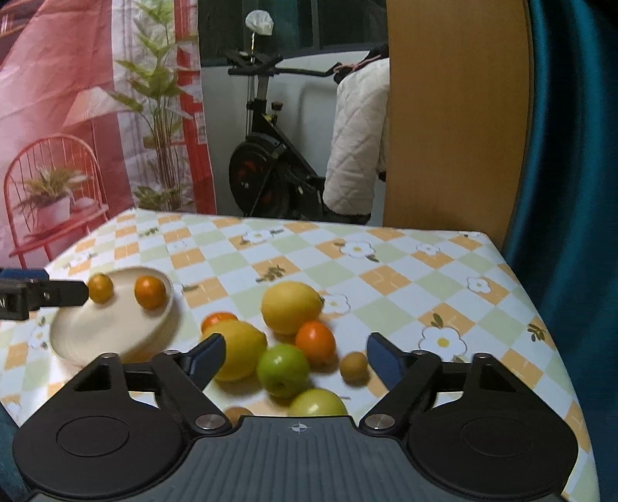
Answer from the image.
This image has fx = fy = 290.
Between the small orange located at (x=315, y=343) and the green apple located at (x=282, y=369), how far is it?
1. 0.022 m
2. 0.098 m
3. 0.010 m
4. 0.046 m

4

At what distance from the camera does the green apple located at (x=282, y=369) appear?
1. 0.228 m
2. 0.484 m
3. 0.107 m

1

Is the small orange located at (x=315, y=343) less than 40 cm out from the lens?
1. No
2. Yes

2

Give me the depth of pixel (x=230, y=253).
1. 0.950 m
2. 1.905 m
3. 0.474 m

3

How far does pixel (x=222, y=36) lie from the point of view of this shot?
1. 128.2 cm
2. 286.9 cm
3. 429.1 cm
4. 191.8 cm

1

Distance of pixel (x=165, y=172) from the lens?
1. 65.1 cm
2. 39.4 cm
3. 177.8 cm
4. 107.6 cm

4

